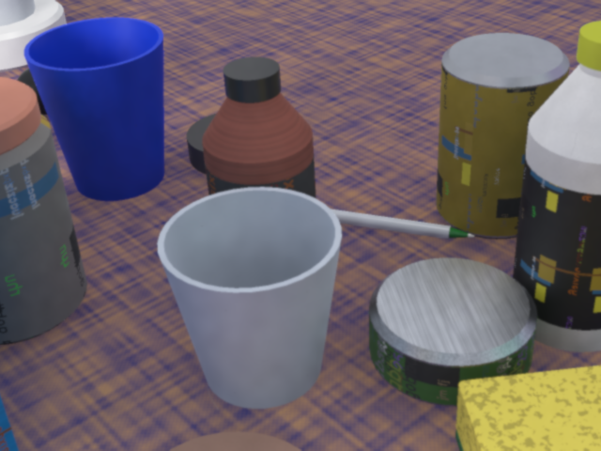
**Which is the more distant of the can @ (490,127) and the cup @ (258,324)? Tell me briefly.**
My answer is the can.

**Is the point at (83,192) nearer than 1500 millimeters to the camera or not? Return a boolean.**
True

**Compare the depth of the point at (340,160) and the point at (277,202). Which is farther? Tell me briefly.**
The point at (340,160), it's more distant.

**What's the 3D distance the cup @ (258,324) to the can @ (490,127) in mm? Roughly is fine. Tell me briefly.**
It's about 195 millimeters.

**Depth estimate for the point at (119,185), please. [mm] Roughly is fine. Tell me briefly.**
About 604 millimeters from the camera.

